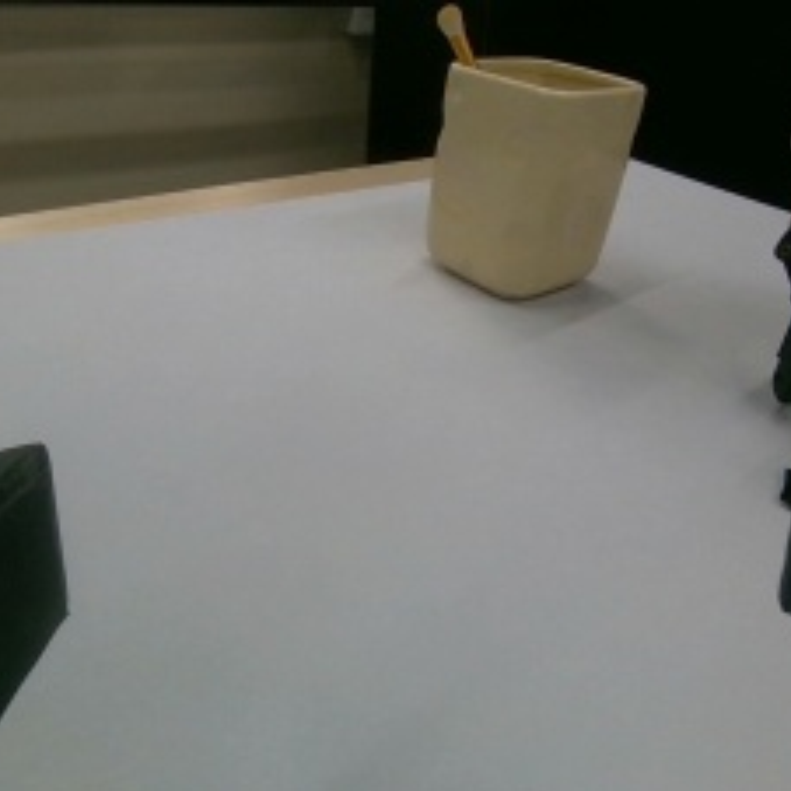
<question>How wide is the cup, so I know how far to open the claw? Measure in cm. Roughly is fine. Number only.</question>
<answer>10</answer>
